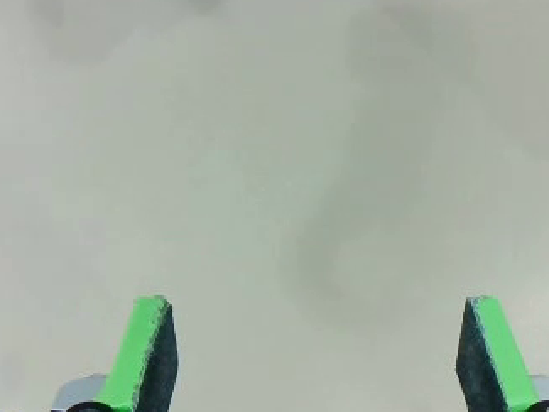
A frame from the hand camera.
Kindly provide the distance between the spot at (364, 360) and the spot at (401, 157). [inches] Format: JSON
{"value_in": 4.8}
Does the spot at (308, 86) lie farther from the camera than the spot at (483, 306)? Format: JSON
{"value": true}
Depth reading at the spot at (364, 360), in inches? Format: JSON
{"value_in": 13.6}
